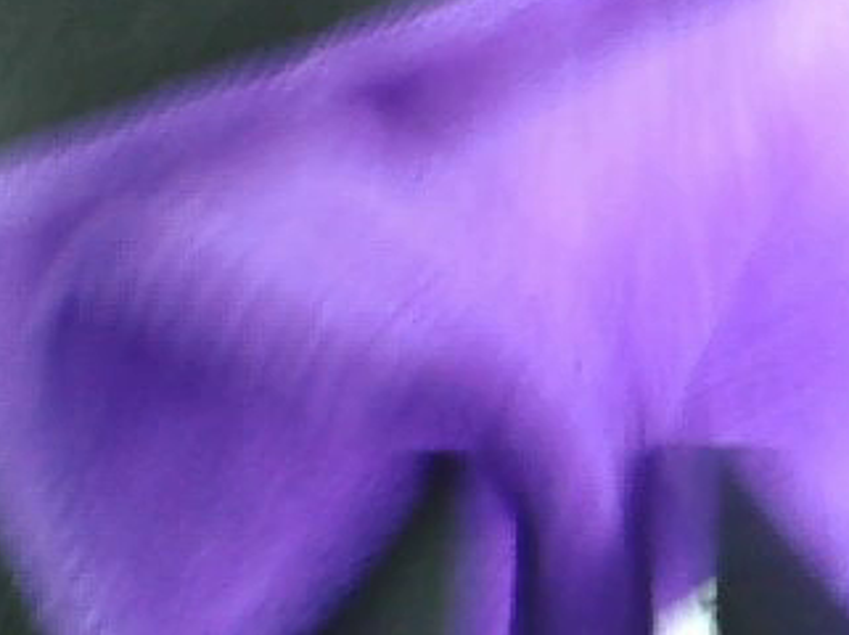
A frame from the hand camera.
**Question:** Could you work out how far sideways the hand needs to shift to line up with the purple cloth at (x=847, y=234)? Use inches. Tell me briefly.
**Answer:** Approximately 1.5 inches right.

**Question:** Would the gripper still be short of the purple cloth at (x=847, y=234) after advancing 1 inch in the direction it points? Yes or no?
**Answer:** Yes.

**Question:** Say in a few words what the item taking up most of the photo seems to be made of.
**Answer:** Soft fabric

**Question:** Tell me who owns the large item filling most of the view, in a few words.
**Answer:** Can't tell from the photo.

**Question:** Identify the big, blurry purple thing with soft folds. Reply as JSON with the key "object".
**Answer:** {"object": "cloth"}

